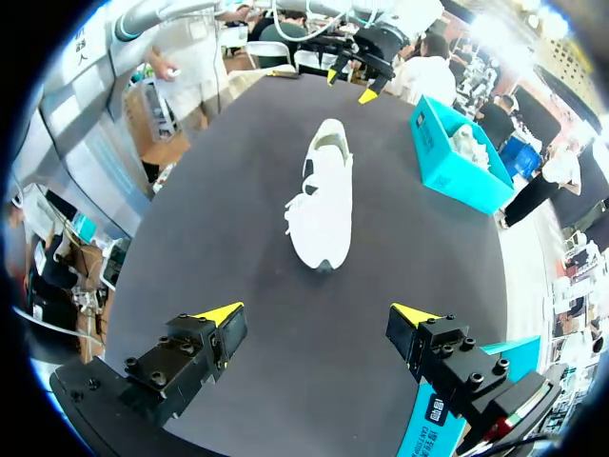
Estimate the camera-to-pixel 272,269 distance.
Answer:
33.1 centimeters
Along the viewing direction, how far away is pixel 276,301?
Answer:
30.9 centimeters
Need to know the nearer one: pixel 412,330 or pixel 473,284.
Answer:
pixel 412,330
